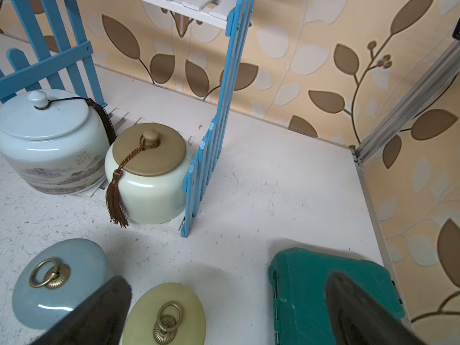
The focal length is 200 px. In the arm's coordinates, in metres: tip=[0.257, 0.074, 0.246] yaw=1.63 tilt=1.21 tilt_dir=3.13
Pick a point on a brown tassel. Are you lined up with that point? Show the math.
Brown tassel: at (116, 200)
Where the gripper would land, going straight down: (196, 331)
Gap right in the image ≈ -0.123 m
Gap up in the image ≈ 0.129 m
Image right, in the arm's axes = (cos(yaw), sin(yaw)) = (cos(1.63), sin(1.63)) = (-0.059, 0.998)
Image up, in the arm's axes = (-sin(yaw), cos(yaw)) = (-0.998, -0.059)
Move = gap right × image right + gap up × image up = -0.123 × (-0.059, 0.998) + 0.129 × (-0.998, -0.059) = (-0.121, -0.130) m
Target = tip + move = (0.257, 0.074) + (-0.121, -0.130) = (0.136, -0.056) m
Length of the move = √((-0.121)² + (-0.130)²) = 0.178 m
Lined up (within 0.02 m)? 0.178 ≥ 0.02, so no
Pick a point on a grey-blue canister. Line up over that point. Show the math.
Grey-blue canister: at (54, 283)
Where the gripper would land, going straight down: (196, 331)
Gap right in the image ≈ -0.143 m
Gap up in the image ≈ 0.029 m
Image right, in the arm's axes = (cos(yaw), sin(yaw)) = (cos(1.63), sin(1.63)) = (-0.059, 0.998)
Image up, in the arm's axes = (-sin(yaw), cos(yaw)) = (-0.998, -0.059)
Move = gap right × image right + gap up × image up = -0.143 × (-0.059, 0.998) + 0.029 × (-0.998, -0.059) = (-0.021, -0.144) m
Target = tip + move = (0.257, 0.074) + (-0.021, -0.144) = (0.236, -0.070) m
Length of the move = √((-0.021)² + (-0.144)²) = 0.146 m
Already lined up (within 0.02 m)? 0.146 ≥ 0.02, so no
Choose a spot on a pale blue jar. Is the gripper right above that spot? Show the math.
Pale blue jar: at (49, 141)
Where the gripper would land, going straight down: (196, 331)
Gap right in the image ≈ -0.209 m
Gap up in the image ≈ 0.170 m
Image right, in the arm's axes = (cos(yaw), sin(yaw)) = (cos(1.63), sin(1.63)) = (-0.059, 0.998)
Image up, in the arm's axes = (-sin(yaw), cos(yaw)) = (-0.998, -0.059)
Move = gap right × image right + gap up × image up = -0.209 × (-0.059, 0.998) + 0.170 × (-0.998, -0.059) = (-0.157, -0.219) m
Target = tip + move = (0.257, 0.074) + (-0.157, -0.219) = (0.100, -0.145) m
Length of the move = √((-0.157)² + (-0.219)²) = 0.269 m
Lined up (within 0.02 m)? 0.269 ≥ 0.02, so no
